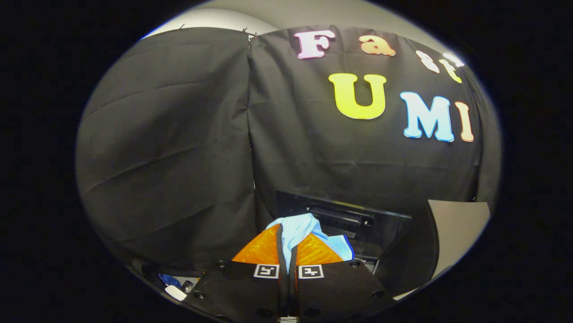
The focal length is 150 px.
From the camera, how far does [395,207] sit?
75.1 cm

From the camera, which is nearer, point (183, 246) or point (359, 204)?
point (183, 246)

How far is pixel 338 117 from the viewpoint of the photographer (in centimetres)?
74.0

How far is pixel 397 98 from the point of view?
0.564 m

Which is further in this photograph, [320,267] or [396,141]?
[396,141]

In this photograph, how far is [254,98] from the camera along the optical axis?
75.5 cm

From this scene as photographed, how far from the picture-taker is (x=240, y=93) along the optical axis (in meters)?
0.708

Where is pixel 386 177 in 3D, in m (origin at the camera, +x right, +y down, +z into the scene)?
(0.560, 0.067, 0.734)

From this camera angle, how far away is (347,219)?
30.4cm

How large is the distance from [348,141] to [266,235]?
772 mm

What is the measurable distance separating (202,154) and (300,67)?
2.555 feet

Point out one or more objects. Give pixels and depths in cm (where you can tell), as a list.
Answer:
- pale flat panel [456, 233]
- clothes [297, 231]
- small blue scrap [169, 280]
- pale wall [215, 18]
- washing machine [353, 220]: 29.6 cm

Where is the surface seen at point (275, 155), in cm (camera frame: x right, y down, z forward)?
(-9.1, -8.1, 85.2)

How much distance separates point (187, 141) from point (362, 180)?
96.8 cm

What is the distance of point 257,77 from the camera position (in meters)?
0.704

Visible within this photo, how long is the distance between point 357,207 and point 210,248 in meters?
0.861

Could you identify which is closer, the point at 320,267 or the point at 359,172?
the point at 320,267

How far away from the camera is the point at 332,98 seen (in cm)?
71.3
